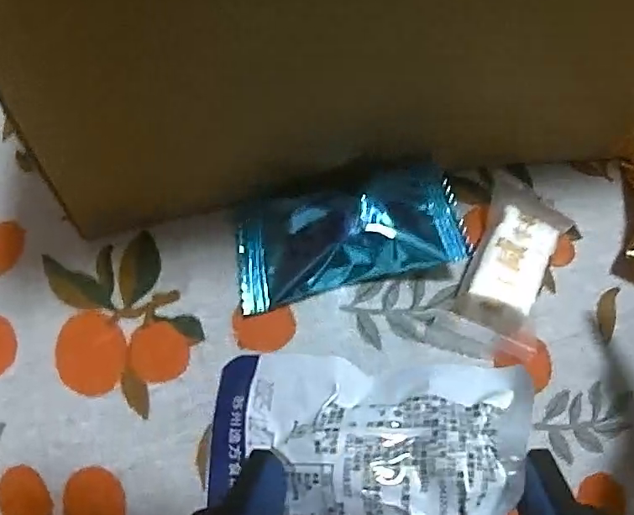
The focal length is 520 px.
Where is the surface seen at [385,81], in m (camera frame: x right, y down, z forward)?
(0.017, -0.047, 0.131)

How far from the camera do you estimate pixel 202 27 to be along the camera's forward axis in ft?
0.33

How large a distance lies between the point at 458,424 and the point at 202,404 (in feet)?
0.24

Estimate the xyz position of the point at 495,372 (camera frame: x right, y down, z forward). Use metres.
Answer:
(0.044, 0.028, 0.120)

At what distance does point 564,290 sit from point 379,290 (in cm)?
6.7

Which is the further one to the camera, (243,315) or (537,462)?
(243,315)

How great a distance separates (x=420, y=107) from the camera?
5.67 inches

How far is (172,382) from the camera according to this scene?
0.14m

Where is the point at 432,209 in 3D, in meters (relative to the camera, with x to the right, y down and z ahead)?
(0.037, -0.016, 0.162)

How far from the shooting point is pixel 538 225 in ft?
0.52

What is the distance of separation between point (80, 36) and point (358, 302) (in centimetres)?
10.9

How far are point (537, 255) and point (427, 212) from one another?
3.7 centimetres

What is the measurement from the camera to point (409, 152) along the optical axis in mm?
165

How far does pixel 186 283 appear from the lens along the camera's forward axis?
15.8 centimetres

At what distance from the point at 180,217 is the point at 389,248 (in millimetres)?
69

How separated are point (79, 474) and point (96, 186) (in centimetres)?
8.2

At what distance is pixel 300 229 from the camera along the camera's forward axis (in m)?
0.16

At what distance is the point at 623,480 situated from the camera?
0.438ft

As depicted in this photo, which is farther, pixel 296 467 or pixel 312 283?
pixel 312 283

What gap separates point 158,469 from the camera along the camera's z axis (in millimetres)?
131

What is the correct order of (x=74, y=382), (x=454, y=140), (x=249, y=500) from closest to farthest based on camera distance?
(x=249, y=500), (x=74, y=382), (x=454, y=140)

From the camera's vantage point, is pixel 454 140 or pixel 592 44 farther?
pixel 454 140

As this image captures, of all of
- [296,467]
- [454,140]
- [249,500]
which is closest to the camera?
[249,500]
